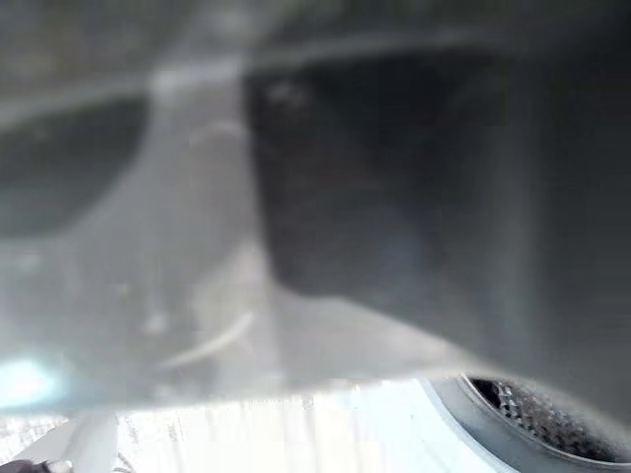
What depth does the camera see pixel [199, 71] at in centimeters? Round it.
I'd estimate 8 cm.
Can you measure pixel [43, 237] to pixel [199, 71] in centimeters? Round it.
I'd say 6 cm.
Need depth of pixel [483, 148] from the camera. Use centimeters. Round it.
Its depth is about 7 cm.
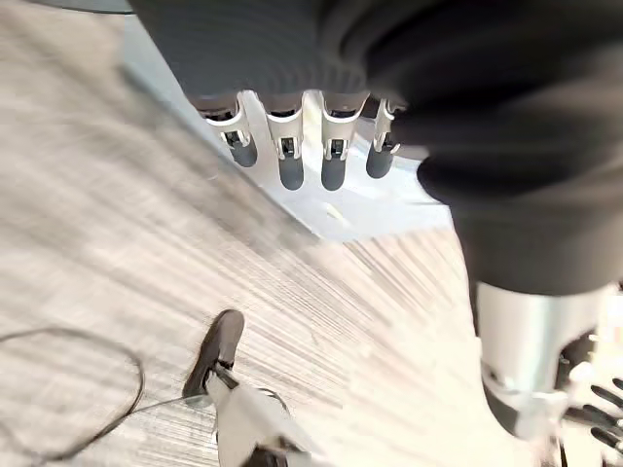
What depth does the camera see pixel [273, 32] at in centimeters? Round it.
I'd estimate 12 cm.
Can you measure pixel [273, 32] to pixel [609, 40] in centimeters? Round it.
I'd say 12 cm.
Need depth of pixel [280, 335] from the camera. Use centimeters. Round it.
Its depth is about 68 cm.
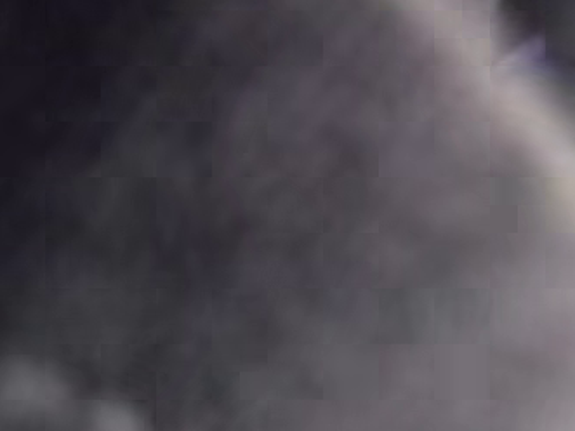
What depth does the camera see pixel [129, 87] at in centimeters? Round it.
I'd estimate 6 cm.
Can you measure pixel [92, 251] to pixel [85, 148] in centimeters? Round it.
I'd say 1 cm.
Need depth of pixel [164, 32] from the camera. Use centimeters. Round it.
Its depth is about 6 cm.
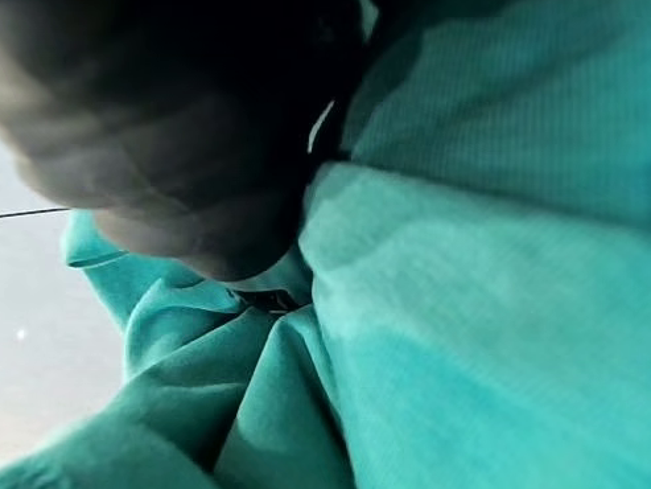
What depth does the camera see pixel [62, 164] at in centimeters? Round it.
I'd estimate 7 cm.
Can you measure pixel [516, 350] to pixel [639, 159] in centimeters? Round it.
I'd say 4 cm.
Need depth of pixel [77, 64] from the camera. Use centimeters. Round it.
Its depth is about 6 cm.
